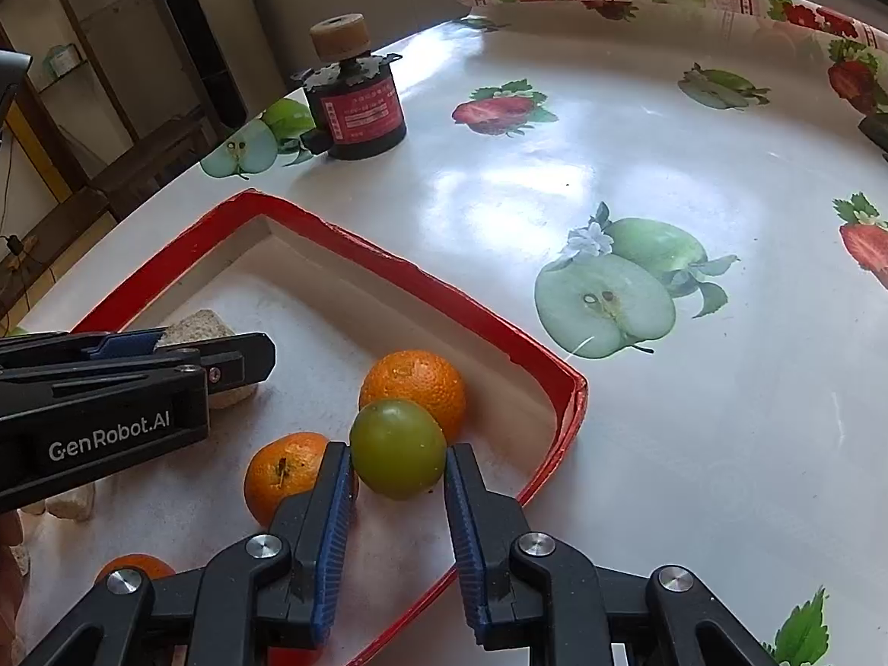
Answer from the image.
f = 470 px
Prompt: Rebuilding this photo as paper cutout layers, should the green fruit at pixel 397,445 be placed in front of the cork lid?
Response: yes

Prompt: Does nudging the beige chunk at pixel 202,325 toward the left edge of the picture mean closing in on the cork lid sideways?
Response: no

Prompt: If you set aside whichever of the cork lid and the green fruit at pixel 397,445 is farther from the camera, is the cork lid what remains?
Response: no

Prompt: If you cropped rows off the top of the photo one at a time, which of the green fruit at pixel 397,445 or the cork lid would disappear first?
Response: the cork lid

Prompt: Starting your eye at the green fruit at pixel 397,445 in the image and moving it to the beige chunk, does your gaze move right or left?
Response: left

